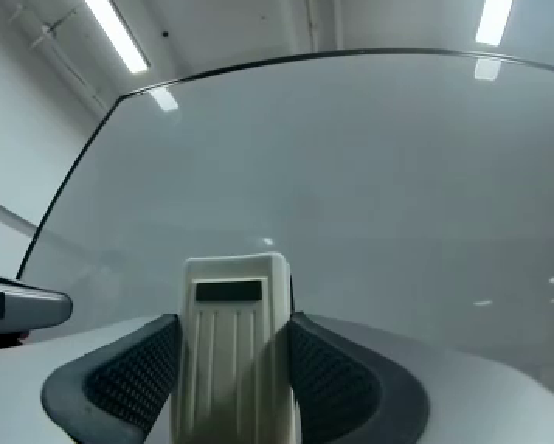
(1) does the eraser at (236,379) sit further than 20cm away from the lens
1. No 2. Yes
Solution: 1. No
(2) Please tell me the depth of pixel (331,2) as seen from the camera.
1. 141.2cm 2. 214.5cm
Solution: 1. 141.2cm
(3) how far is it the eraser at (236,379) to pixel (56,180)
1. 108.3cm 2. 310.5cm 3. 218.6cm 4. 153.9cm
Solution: 2. 310.5cm
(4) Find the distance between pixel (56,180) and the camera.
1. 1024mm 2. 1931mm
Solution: 2. 1931mm
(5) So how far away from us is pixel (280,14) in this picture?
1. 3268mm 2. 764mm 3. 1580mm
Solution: 3. 1580mm
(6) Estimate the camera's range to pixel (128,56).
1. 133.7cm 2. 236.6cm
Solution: 1. 133.7cm
